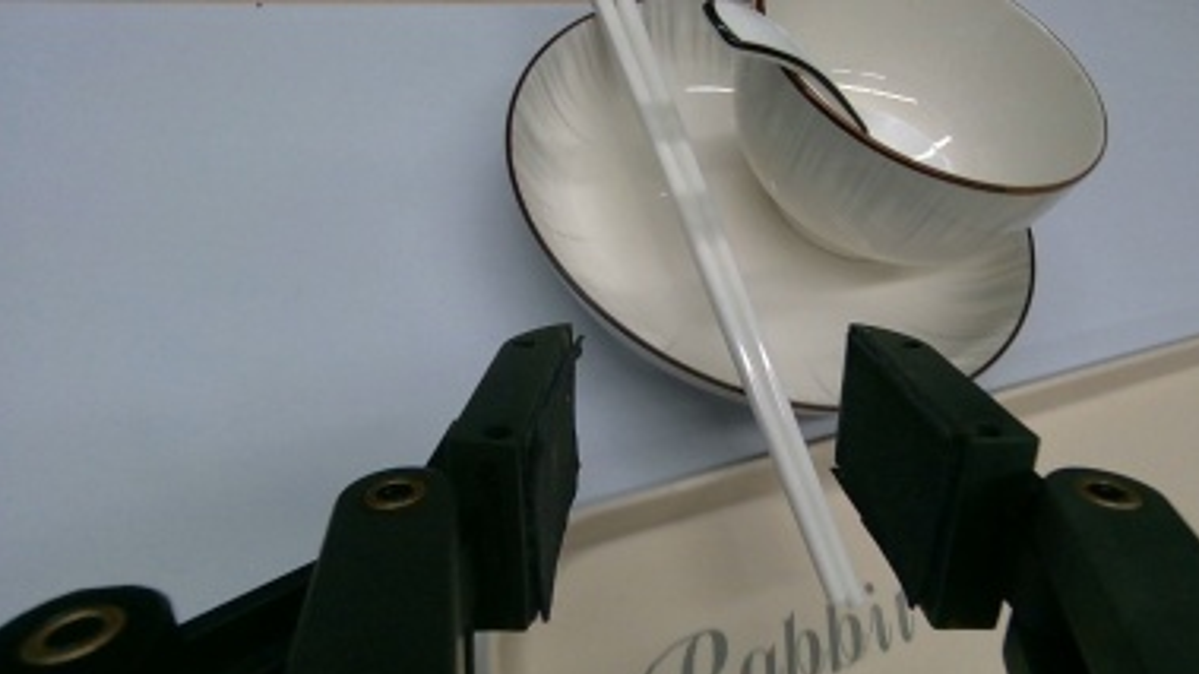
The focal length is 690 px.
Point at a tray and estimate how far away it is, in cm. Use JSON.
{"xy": [694, 656], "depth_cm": 17.4}
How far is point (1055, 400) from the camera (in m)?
0.237
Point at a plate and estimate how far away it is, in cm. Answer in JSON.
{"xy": [593, 191], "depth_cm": 23.6}
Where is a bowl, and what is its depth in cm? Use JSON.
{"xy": [919, 194], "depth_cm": 18.0}
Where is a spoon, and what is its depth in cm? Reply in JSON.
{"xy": [754, 36], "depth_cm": 16.2}
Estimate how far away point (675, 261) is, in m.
0.231
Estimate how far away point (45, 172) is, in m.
0.202
